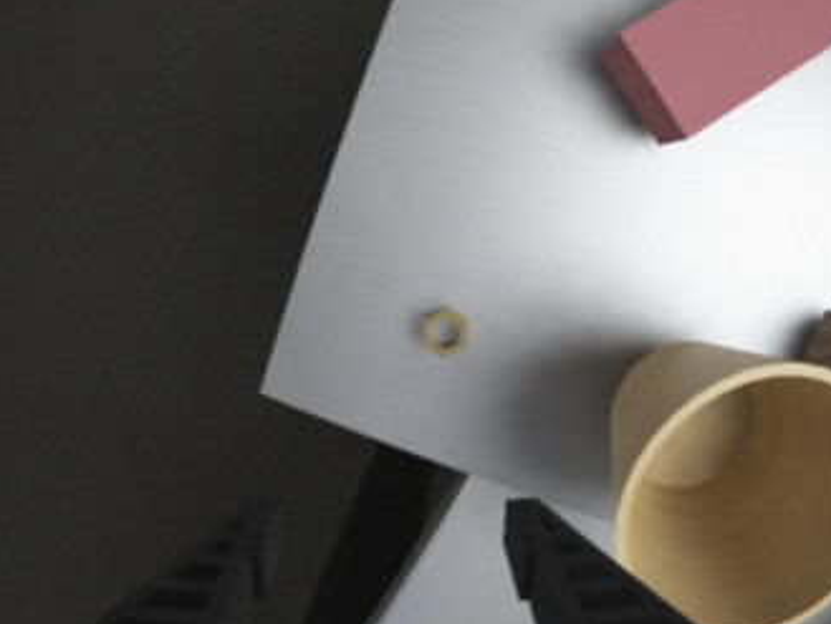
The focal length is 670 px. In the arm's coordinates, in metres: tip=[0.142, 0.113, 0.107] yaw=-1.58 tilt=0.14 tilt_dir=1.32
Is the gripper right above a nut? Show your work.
Nut: at (438, 344)
Where the gripper would land: (441, 349)
Gap right in the picture ≈ -0.001 m
Gap up in the picture ≈ 0.001 m
Picture right, in the arm's axes = (cos(yaw), sin(yaw)) = (cos(-1.58), sin(-1.58)) = (-0.009, -1.000)
Picture up, in the arm's axes = (-sin(yaw), cos(yaw)) = (1.000, -0.009)
Move = gap right × picture right + gap up × picture up = -0.001 × (-0.009, -1.000) + 0.001 × (1.000, -0.009) = (0.001, 0.001) m
Target = tip + move = (0.142, 0.113) + (0.001, 0.001) = (0.143, 0.114) m
Length of the move = √(0.001² + 0.001²) = 0.001 m
Lined up (within 0.02 m)? 0.001 < 0.02, so yes
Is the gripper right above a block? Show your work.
Block: at (743, 31)
Where the gripper would land: (441, 349)
Gap right in the picture ≈ 0.099 m
Gap up in the picture ≈ 0.112 m
Picture right, in the arm's axes = (cos(yaw), sin(yaw)) = (cos(-1.58), sin(-1.58)) = (-0.009, -1.000)
Picture up, in the arm's axes = (-sin(yaw), cos(yaw)) = (1.000, -0.009)
Move = gap right × picture right + gap up × picture up = 0.099 × (-0.009, -1.000) + 0.112 × (1.000, -0.009) = (0.111, -0.100) m
Target = tip + move = (0.142, 0.113) + (0.111, -0.100) = (0.253, 0.013) m
Length of the move = √(0.111² + (-0.100)²) = 0.149 m
Lined up (within 0.02 m)? 0.149 ≥ 0.02, so no
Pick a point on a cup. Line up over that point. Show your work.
Cup: at (746, 486)
Where the gripper would land: (441, 349)
Gap right in the picture ≈ 0.118 m
Gap up in the picture ≈ -0.048 m
Picture right, in the arm's axes = (cos(yaw), sin(yaw)) = (cos(-1.58), sin(-1.58)) = (-0.009, -1.000)
Picture up, in the arm's axes = (-sin(yaw), cos(yaw)) = (1.000, -0.009)
Move = gap right × picture right + gap up × picture up = 0.118 × (-0.009, -1.000) + (-0.048) × (1.000, -0.009) = (-0.049, -0.118) m
Target = tip + move = (0.142, 0.113) + (-0.049, -0.118) = (0.093, -0.005) m
Length of the move = √((-0.049)² + (-0.118)²) = 0.128 m
Lined up before moving (within 0.02 m)? 0.128 ≥ 0.02, so no
